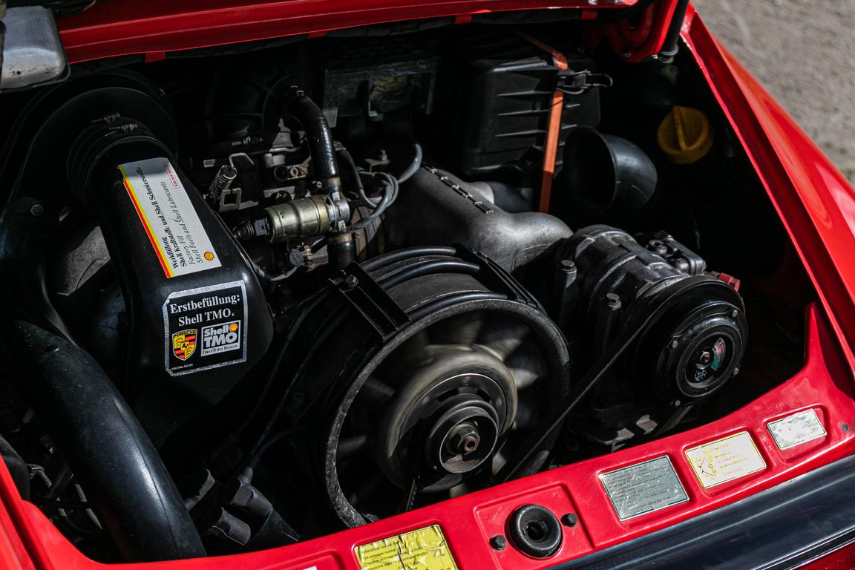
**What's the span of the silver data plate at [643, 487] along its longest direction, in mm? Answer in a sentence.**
At full length, the silver data plate at [643, 487] measures close to 75 millimetres.

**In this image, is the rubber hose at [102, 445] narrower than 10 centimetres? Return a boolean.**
true

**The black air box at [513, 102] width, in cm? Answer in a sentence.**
The black air box at [513, 102] has a width of 18.4 centimetres.

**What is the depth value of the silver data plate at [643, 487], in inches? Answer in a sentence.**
The silver data plate at [643, 487] appears at a camera distance of 60.4 inches.

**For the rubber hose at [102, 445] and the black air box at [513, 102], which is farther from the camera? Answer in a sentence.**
Comparing the black air box at [513, 102] and the rubber hose at [102, 445], the more distant object is the black air box.

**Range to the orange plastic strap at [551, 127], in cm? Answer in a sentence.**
The orange plastic strap at [551, 127] is at a depth of 193.6 centimetres.

